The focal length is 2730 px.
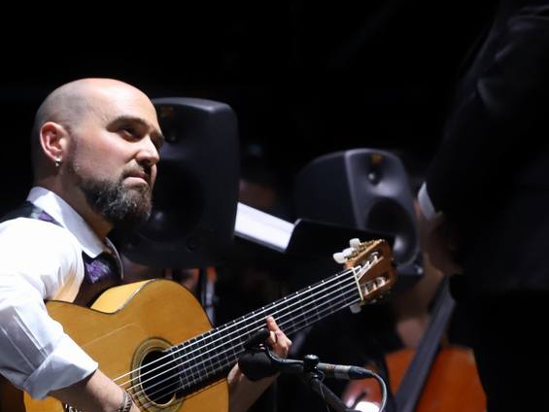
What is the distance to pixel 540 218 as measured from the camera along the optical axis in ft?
19.7

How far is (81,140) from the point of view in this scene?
635 cm

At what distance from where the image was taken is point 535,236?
596 centimetres

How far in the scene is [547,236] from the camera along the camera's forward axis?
5.94 m

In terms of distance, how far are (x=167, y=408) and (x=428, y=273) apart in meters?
3.76

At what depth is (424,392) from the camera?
8.58 meters

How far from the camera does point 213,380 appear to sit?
20.9 ft

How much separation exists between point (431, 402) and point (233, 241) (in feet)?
3.08

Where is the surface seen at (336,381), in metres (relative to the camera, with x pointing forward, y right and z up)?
(8.80, 0.20, -0.56)

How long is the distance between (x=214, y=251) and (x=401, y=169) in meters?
1.55

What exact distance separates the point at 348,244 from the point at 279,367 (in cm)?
200

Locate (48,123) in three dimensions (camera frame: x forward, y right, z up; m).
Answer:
(6.46, -0.54, 0.19)

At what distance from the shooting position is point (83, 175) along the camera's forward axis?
247 inches

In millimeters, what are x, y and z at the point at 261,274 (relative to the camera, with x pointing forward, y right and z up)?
(9017, -42, -226)

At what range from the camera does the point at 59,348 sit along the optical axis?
526cm

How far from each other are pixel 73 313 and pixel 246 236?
2.03 meters

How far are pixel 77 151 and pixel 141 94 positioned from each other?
39cm

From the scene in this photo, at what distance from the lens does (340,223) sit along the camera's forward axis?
823 cm
